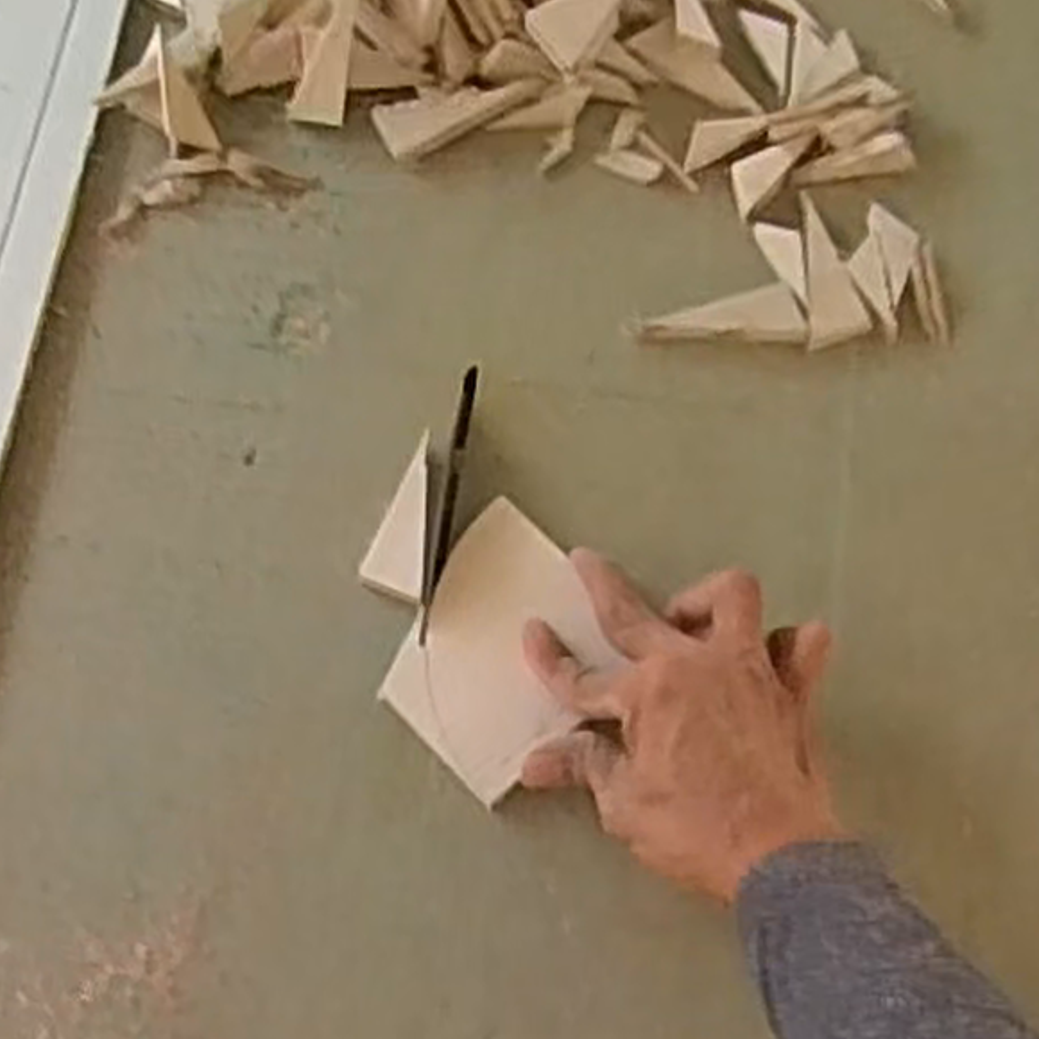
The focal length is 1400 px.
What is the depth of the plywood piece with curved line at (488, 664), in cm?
59.0
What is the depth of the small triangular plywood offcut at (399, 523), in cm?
62.3
